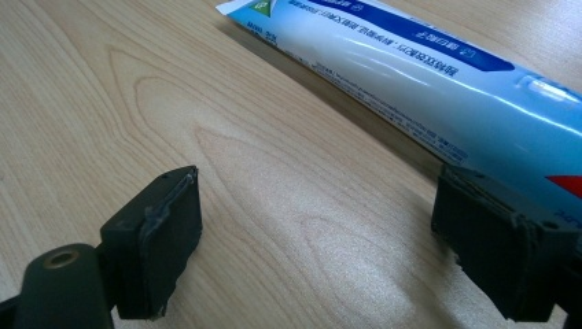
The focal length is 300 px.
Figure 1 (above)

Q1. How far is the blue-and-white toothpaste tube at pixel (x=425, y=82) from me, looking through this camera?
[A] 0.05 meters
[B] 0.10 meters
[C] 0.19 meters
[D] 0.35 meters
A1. B

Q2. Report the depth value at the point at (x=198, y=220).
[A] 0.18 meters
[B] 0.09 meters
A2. B

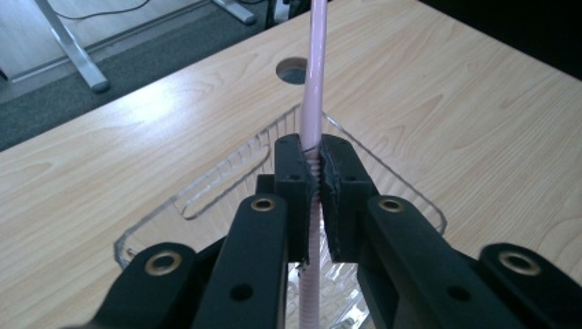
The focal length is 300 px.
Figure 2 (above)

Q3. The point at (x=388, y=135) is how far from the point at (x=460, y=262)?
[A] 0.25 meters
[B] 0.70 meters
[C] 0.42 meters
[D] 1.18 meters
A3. A

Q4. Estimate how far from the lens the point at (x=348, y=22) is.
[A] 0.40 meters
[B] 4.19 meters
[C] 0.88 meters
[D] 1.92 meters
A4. A

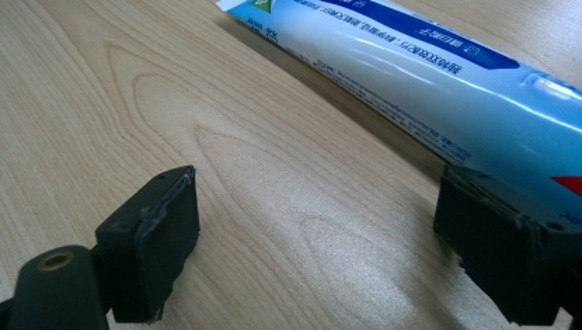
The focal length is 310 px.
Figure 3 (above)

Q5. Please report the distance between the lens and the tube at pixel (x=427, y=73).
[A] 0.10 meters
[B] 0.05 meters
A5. A

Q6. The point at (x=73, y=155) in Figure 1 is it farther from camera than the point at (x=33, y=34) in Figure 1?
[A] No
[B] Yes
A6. A

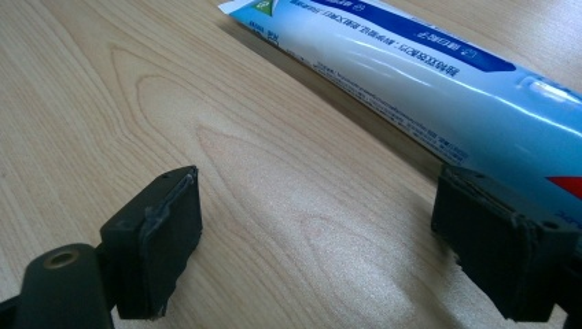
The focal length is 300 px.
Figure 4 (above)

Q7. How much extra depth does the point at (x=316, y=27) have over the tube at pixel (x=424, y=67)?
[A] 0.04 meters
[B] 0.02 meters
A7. B

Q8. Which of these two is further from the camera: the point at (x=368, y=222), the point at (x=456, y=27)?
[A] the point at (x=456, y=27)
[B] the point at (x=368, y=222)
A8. A

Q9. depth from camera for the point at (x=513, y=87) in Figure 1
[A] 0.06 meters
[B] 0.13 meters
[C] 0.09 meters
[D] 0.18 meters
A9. C

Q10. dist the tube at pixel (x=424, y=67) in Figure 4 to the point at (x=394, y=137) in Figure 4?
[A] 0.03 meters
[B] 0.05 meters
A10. A

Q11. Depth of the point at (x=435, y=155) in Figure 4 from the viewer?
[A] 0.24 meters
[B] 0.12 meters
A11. B

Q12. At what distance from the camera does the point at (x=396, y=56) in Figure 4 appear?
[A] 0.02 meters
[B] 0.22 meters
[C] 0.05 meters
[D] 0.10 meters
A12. D

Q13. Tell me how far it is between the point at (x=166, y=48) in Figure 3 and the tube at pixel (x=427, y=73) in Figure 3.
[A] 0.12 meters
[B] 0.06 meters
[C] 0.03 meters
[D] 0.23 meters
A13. A

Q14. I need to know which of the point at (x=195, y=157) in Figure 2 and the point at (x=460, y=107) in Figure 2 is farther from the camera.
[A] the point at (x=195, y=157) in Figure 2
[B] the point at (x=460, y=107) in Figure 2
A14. B

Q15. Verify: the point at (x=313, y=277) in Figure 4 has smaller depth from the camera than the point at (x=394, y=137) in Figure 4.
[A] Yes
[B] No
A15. A

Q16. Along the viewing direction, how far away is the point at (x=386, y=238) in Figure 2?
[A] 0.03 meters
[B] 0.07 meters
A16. B

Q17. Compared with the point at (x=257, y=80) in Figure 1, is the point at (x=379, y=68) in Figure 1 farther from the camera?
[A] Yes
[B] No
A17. B

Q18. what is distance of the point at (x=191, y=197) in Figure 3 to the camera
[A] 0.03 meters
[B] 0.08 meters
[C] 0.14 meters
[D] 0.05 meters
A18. B

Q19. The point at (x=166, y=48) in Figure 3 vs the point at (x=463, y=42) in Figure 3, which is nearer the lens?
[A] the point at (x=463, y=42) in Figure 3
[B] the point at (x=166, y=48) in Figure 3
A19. A

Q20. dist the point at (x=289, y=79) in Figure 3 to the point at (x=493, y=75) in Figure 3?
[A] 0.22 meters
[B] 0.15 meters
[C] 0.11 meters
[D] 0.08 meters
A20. D

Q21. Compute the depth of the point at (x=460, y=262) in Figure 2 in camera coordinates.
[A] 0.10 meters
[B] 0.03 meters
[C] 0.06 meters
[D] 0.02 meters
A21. C

